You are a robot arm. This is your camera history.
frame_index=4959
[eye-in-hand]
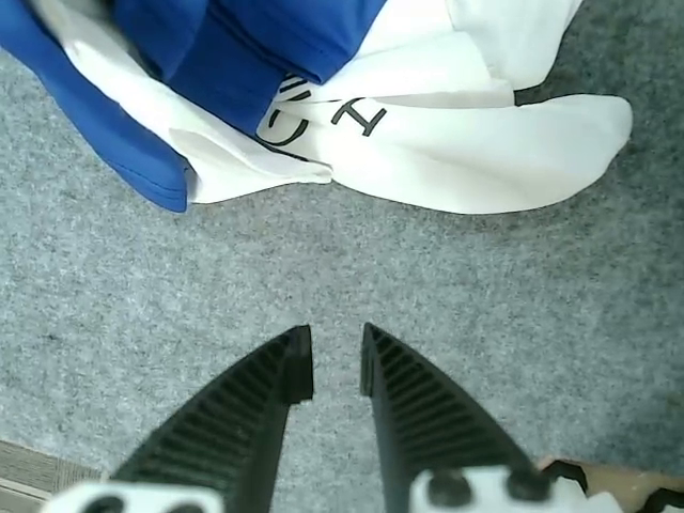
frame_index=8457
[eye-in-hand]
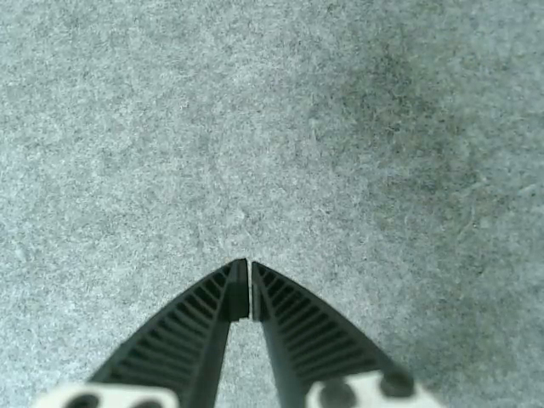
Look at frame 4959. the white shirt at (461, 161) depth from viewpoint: 18 cm
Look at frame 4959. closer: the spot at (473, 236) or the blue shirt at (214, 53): The blue shirt at (214, 53)
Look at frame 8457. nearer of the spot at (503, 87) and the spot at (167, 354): The spot at (167, 354)
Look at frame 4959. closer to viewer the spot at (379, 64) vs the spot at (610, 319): The spot at (379, 64)
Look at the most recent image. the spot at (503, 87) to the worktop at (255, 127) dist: 16 cm
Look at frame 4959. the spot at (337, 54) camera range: 20 cm
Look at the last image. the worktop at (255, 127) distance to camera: 26 cm
